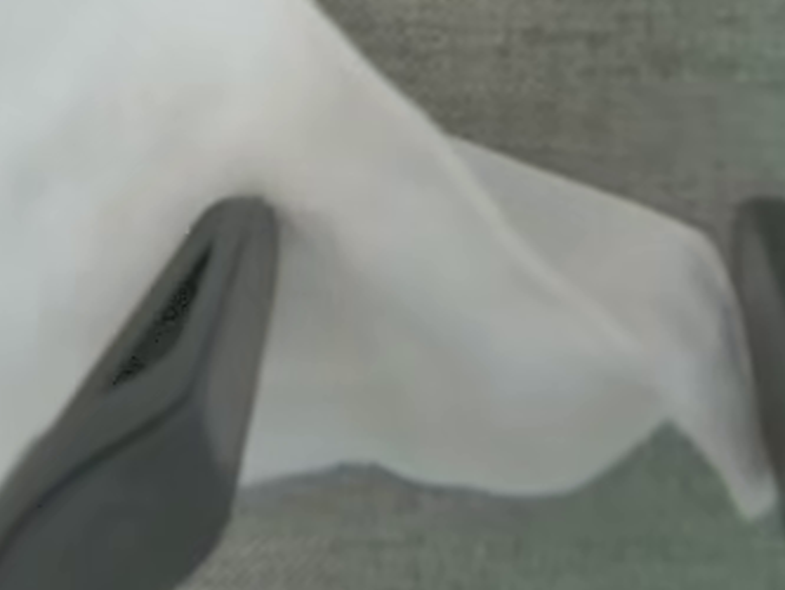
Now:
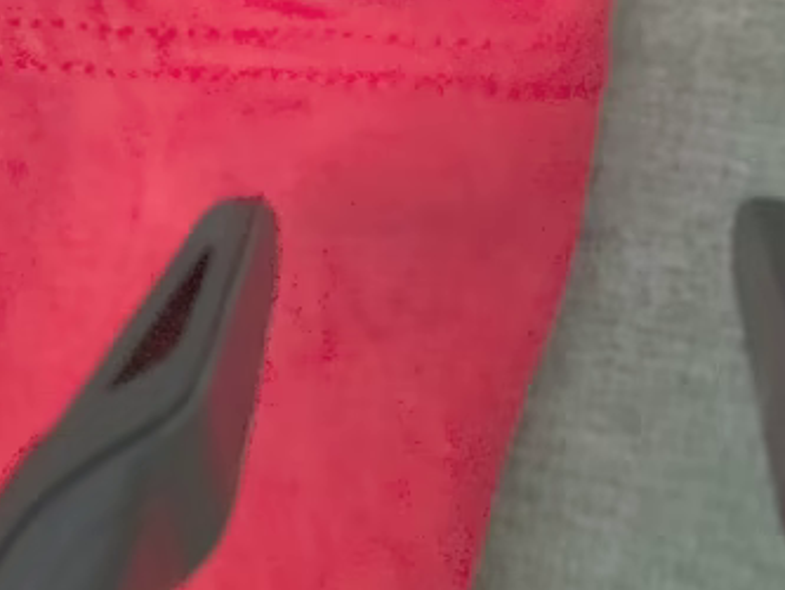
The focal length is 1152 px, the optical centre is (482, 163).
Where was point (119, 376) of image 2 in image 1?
on the gripper
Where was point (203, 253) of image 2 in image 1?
on the gripper
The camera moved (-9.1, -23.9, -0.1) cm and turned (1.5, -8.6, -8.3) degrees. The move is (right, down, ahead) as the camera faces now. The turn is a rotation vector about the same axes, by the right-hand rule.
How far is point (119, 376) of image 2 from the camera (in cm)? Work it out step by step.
Same point in image 1: it moves with the camera, so can't triangulate
Depth by eye: about 8.5 cm
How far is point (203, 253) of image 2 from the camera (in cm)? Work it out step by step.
Same point in image 1: it moves with the camera, so can't triangulate
Depth by eye: about 9.9 cm
